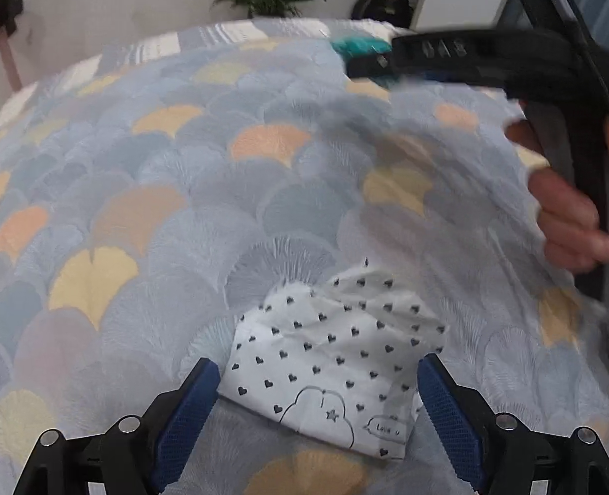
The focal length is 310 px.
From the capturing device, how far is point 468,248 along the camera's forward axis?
0.565ft

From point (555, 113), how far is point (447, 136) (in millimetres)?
142

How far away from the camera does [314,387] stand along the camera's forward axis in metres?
0.12

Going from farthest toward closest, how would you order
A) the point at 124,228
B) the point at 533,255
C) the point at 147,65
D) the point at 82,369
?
the point at 147,65
the point at 533,255
the point at 124,228
the point at 82,369

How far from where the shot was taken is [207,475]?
9.2cm

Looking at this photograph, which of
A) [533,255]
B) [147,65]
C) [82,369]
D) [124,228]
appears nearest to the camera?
[82,369]

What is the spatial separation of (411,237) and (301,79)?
19.5cm

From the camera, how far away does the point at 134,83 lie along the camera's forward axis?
0.829 ft

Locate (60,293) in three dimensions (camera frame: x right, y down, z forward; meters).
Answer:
(-0.130, 0.019, 0.125)

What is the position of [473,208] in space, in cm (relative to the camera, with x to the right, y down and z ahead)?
(11.8, -3.0, 19.4)

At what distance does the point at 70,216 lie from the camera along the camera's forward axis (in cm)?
15.3

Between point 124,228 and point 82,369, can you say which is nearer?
point 82,369

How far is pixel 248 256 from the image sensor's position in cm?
15.1

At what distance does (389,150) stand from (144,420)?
0.718 ft

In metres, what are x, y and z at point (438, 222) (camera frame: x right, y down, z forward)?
(0.083, -0.017, 0.181)

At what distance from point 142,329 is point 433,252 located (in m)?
0.16

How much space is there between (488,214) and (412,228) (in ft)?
0.24

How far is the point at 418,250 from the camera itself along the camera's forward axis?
0.17 metres

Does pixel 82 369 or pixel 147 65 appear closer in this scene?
pixel 82 369

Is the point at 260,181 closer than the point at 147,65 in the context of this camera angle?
Yes

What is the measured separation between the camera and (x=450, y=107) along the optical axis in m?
0.28

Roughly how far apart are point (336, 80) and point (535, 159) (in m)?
0.23

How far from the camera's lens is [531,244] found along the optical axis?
18.4cm
